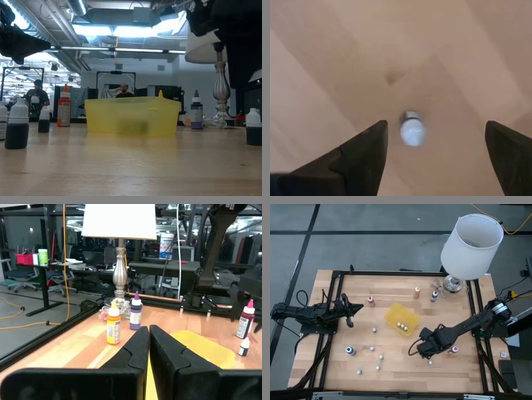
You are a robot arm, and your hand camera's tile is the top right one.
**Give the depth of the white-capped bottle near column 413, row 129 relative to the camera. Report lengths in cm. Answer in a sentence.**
It's 14.4 cm away.

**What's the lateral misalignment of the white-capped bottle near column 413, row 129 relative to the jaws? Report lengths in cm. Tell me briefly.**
Roughly 1.7 cm to the left.

